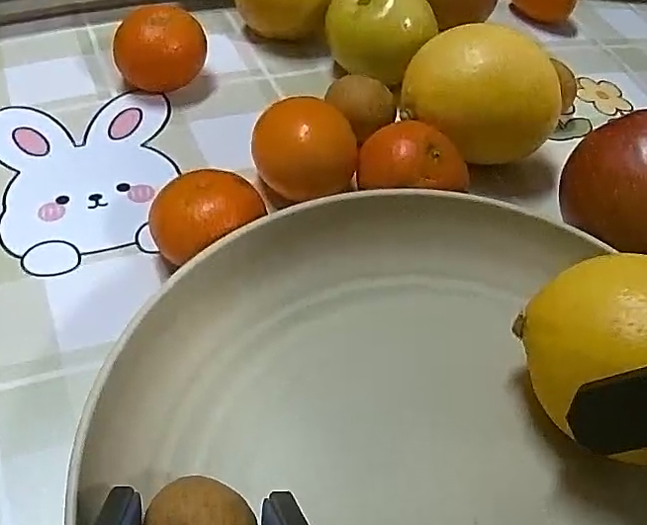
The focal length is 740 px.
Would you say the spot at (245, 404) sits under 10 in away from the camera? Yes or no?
yes

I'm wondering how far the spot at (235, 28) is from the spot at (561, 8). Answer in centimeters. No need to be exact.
roughly 16 cm

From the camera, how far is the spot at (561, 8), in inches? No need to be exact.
roughly 13 in

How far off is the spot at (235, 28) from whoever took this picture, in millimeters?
roughly 313 mm

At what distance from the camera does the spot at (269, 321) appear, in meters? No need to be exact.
roughly 0.18 m

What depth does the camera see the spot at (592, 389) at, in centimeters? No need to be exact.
roughly 15 cm

